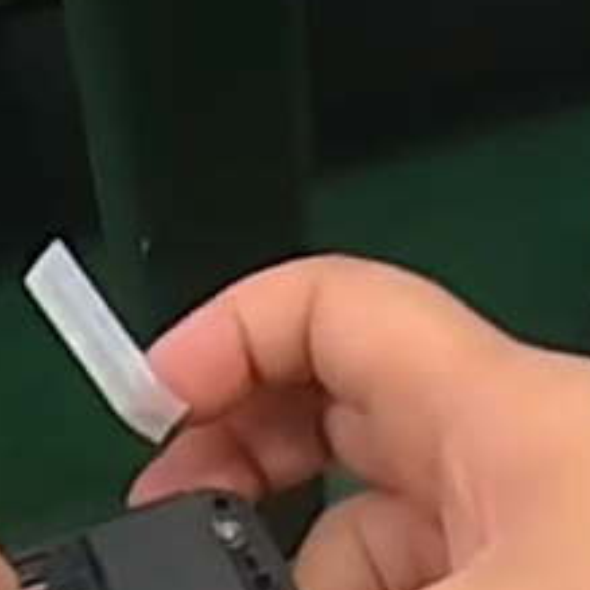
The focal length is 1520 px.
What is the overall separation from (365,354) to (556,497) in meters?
0.045

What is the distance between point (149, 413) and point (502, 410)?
0.199 ft

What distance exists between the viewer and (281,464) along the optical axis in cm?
25.4

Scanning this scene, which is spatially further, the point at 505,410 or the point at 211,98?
the point at 211,98

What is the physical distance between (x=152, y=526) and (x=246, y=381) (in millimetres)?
26

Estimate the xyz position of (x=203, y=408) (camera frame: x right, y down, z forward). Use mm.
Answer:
(-14, 17, 237)

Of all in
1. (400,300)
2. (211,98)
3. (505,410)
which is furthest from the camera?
(211,98)

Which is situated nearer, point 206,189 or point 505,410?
point 505,410

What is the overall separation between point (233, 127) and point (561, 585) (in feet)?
0.501

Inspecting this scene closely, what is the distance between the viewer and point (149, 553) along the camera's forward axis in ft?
0.759

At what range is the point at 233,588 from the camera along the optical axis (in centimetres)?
22.8

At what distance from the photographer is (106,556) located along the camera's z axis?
232 mm

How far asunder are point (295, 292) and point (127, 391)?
0.099 feet

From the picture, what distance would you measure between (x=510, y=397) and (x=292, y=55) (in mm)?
124

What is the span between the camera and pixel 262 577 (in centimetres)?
23.3

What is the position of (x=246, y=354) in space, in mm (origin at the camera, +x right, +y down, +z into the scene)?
(-8, 9, 239)

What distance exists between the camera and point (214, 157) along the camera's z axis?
314 mm

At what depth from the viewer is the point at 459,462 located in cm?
20.6

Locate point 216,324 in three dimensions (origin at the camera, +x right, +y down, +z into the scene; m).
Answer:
(-0.012, 0.005, 0.238)

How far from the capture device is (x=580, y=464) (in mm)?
191

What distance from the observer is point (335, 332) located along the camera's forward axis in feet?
0.757

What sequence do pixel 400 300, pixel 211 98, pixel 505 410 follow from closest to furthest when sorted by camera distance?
pixel 505 410 → pixel 400 300 → pixel 211 98

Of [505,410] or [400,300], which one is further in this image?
[400,300]
